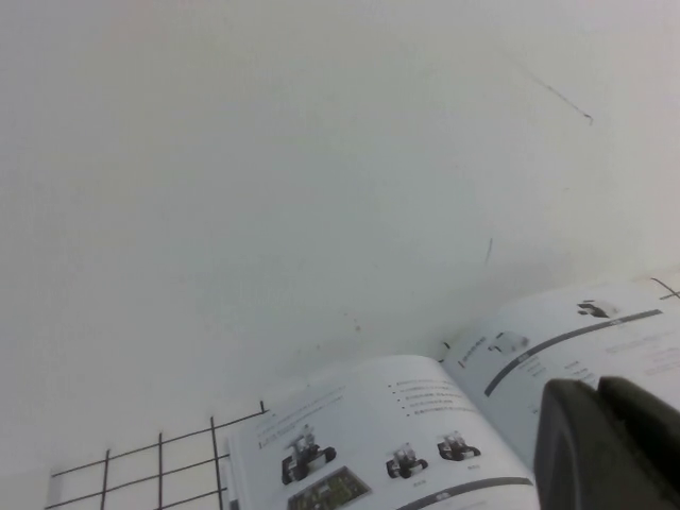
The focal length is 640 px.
Point [139, 136] lies at roughly forty-six centimetres from the camera.
Of point [419, 439] and point [398, 312], the one sitting further away is point [398, 312].
Looking at point [51, 86] and point [219, 208], what sits nearer the lens is point [51, 86].
